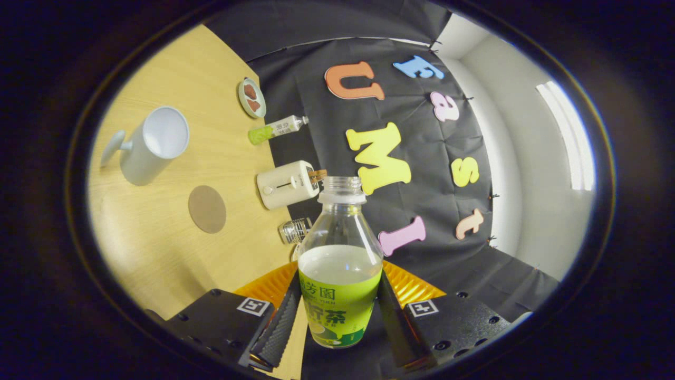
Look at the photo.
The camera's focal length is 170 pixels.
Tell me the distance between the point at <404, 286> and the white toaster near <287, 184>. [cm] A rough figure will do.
46
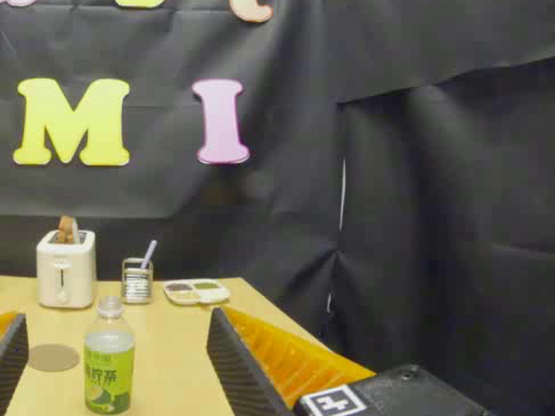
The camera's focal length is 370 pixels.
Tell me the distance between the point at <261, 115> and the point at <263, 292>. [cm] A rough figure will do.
64
